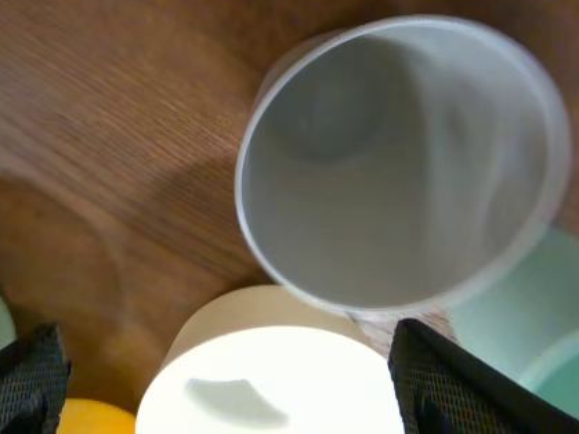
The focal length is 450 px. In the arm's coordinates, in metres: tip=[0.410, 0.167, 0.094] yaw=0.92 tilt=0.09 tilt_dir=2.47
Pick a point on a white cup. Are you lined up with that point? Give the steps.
White cup: at (402, 172)
Going straight down, the gripper lands at: (231, 173)
Offset right in the picture ≈ 0.062 m
Offset up in the picture ≈ 0.013 m
Picture right, in the arm's axes = (cos(yaw), sin(yaw)) = (cos(0.92), sin(0.92)) = (0.606, 0.796)
Picture up, in the arm's axes = (-sin(yaw), cos(yaw)) = (-0.796, 0.606)
Move = offset right × picture right + offset up × picture up = 0.062 × (0.606, 0.796) + 0.013 × (-0.796, 0.606) = (0.027, 0.057) m
New position = tip + move = (0.410, 0.167) + (0.027, 0.057) = (0.437, 0.224) m
Length of the move = √(0.027² + 0.057²) = 0.063 m
Lined up (within 0.02 m)? 0.063 ≥ 0.02, so no
